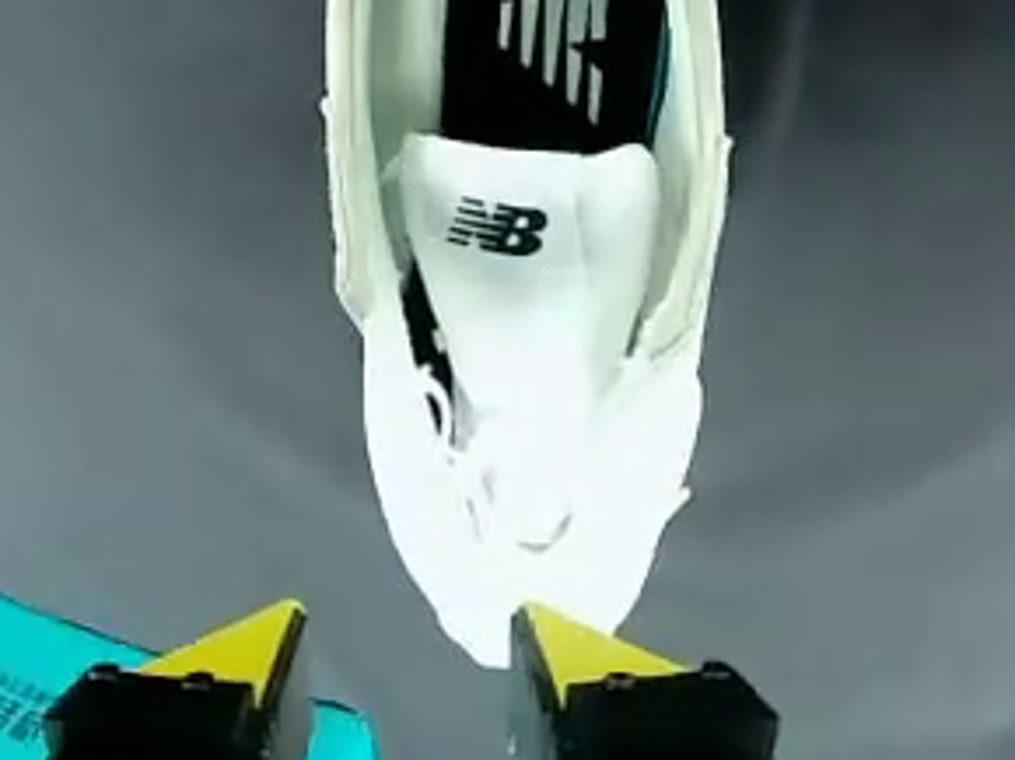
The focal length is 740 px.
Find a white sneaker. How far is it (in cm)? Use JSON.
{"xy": [526, 61], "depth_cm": 17.7}
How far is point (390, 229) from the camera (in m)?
0.16
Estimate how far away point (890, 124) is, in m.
0.19
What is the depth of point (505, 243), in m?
0.15
